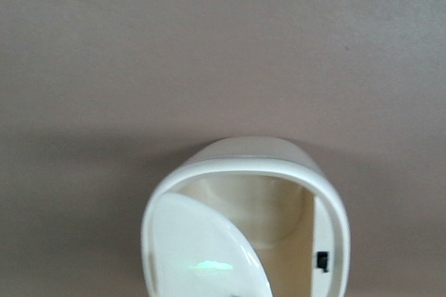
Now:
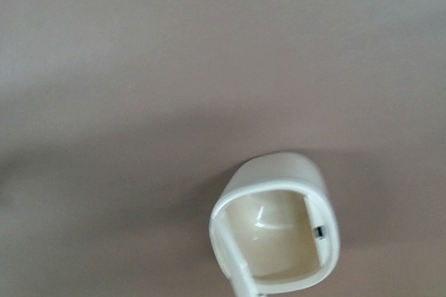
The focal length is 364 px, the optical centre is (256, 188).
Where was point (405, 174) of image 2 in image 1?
[424, 206]
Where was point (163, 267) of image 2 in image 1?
[60, 269]
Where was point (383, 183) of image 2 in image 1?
[394, 212]
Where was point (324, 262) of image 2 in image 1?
out of view
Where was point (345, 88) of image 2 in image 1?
[379, 70]
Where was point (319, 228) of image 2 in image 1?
[323, 255]
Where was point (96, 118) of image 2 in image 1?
[5, 23]
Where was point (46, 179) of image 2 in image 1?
out of view
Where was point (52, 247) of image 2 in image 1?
out of view
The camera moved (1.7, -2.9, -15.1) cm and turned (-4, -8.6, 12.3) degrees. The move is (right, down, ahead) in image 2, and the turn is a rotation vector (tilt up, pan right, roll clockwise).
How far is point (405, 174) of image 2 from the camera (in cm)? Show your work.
Match in image 1: (424, 206)
Lens distortion: small
Corrected for the turn = (424, 206) rotated by (4, 8.6, -12.3) degrees = (493, 136)
Parallax in x = 493 - 405 = 88 px
Pixels from centre = 493 - 256 = 237 px
Depth = (focal length · move right - pixels from centre · move ahead) / parallax = (364 · 1.7 - 237 · (-15.1)) / 88 = (618.8 - (-3578.7)) / 88 = 4197.5 / 88 = 47.7 cm
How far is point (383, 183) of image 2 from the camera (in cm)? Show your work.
Match in image 1: (394, 212)
Lens distortion: small
Corrected for the turn = (394, 212) rotated by (4, 8.6, -12.3) degrees = (460, 149)
Parallax in x = 460 - 383 = 77 px
Pixels from centre = 460 - 256 = 204 px
Depth = (focal length · move right - pixels from centre · move ahead) / parallax = (364 · 1.7 - 204 · (-15.1)) / 77 = (618.8 - (-3080.4)) / 77 = 3699.2 / 77 = 48.0 cm
